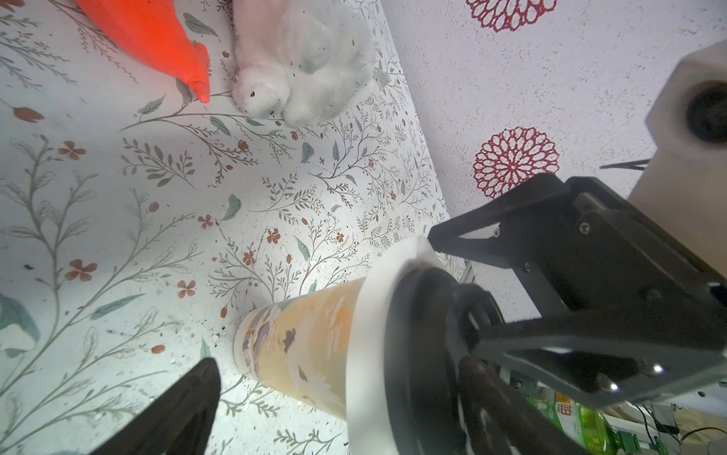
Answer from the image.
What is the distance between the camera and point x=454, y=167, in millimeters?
695 mm.
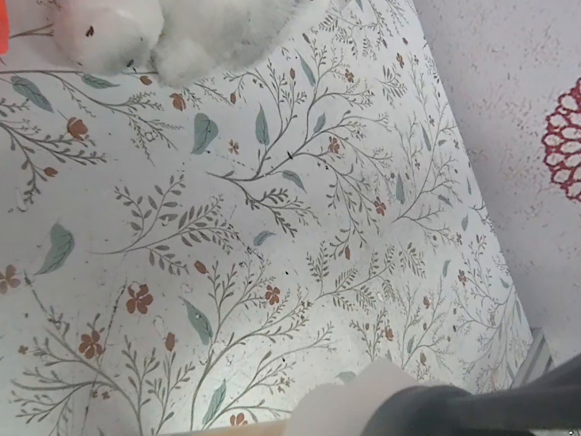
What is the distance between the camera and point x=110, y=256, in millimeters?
277 mm.
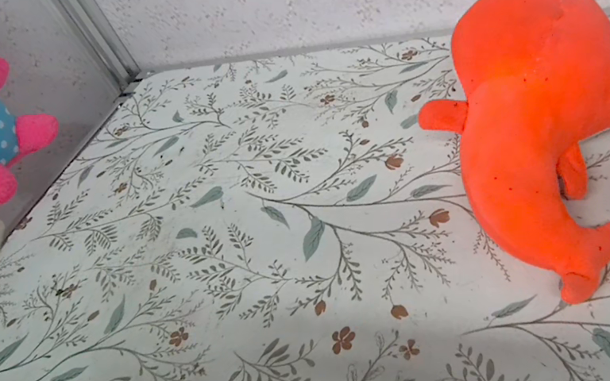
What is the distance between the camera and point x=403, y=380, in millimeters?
307 mm.
